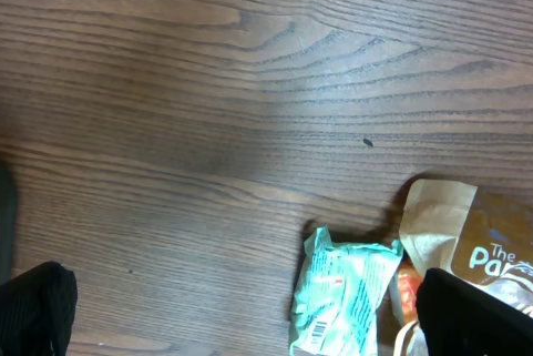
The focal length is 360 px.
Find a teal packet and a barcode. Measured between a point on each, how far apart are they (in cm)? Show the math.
Teal packet: at (348, 271), depth ≈ 26.5 cm
Barcode: at (319, 329), depth ≈ 28.6 cm
Offset in the image plane ≈ 5.6 cm
Depth offset = 28.6 - 26.5 = 2.1 cm
Distance = √(offset in the image plane² + depth offset²) = √(5.6² + 2.1²) = 6.0 cm
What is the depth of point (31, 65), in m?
0.264
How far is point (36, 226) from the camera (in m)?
0.294
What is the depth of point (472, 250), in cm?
22.3
